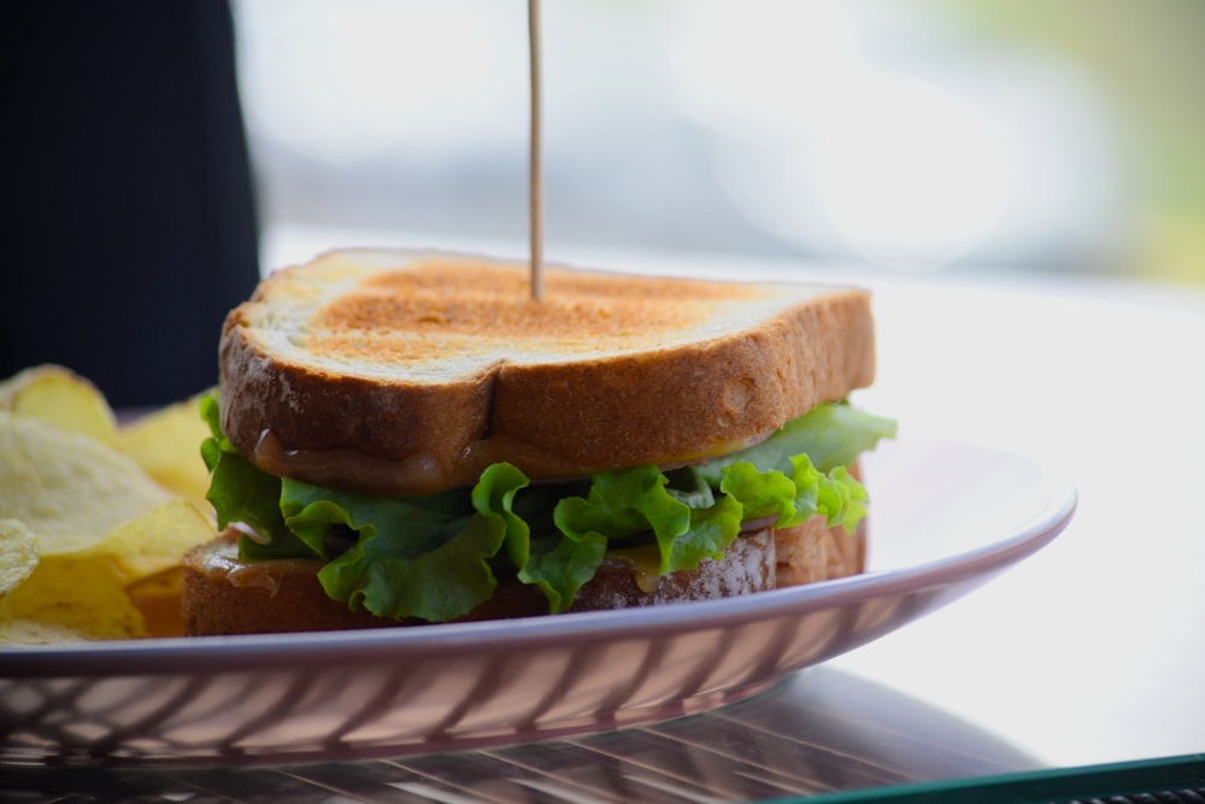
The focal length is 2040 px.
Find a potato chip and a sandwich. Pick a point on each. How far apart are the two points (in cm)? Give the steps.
Potato chip: pixel (153, 539), depth ≈ 39.4 cm
Sandwich: pixel (525, 442), depth ≈ 35.8 cm
Difference across the image ≈ 7.6 cm
Depth difference = 39.4 - 35.8 = 3.6 cm
Distance = √(difference across the image² + depth difference²) = √(7.6² + 3.6²) = 8.4 cm
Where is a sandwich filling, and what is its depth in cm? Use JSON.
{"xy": [539, 517], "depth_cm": 35.7}
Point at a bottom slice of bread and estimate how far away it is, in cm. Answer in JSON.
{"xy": [612, 585], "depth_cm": 35.2}
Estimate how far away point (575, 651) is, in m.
0.30
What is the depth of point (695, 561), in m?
0.35
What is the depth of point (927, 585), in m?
0.32
